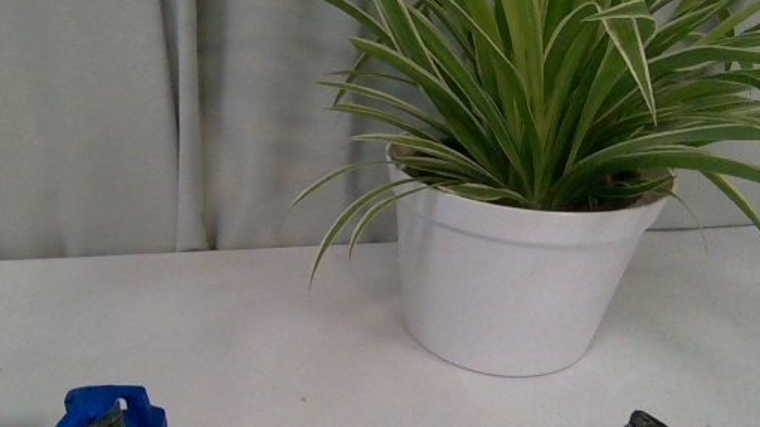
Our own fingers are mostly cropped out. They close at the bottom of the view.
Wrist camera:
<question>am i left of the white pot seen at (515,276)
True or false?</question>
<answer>true</answer>
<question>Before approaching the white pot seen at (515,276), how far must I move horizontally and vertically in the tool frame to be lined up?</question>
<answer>11.4 cm to the right, 10.3 cm down</answer>
